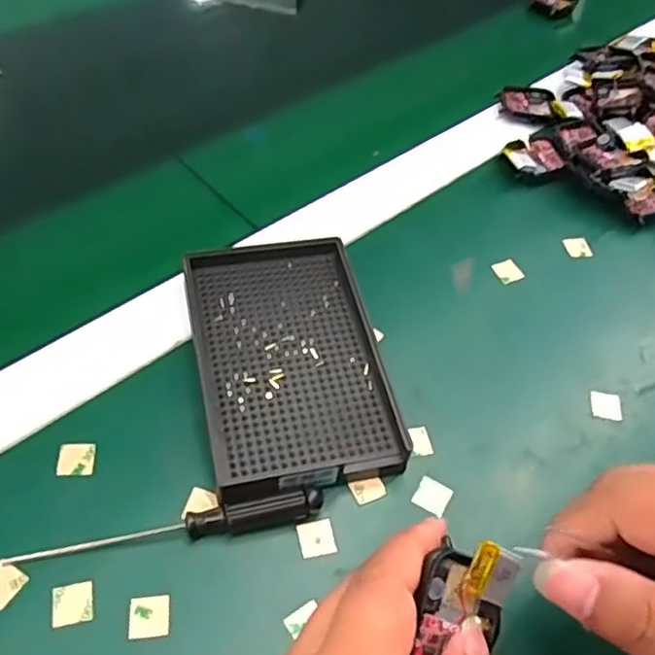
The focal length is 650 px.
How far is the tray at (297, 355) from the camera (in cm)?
33.5
